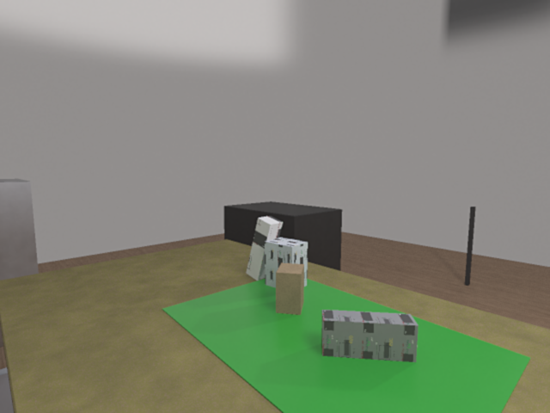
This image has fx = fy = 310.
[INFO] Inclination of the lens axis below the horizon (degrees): 7°
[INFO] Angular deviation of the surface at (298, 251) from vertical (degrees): 0°
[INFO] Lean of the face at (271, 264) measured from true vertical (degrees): 0°
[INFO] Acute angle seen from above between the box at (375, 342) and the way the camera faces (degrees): 83°
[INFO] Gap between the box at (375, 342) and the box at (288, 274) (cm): 11 cm
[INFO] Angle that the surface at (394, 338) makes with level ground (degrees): 90°
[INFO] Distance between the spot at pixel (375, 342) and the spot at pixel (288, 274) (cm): 22 cm
